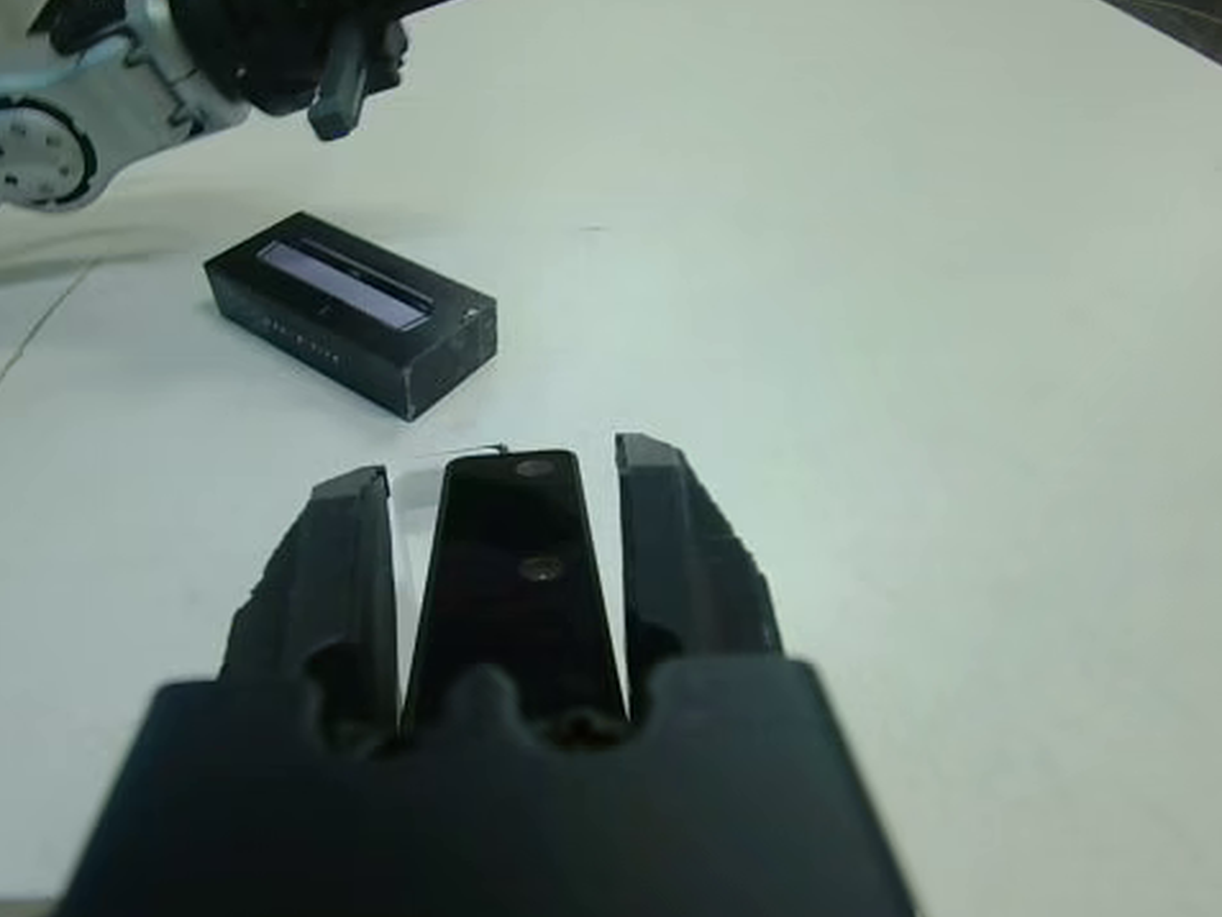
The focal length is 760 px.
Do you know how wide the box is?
around 0.057 meters
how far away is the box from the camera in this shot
around 0.280 meters
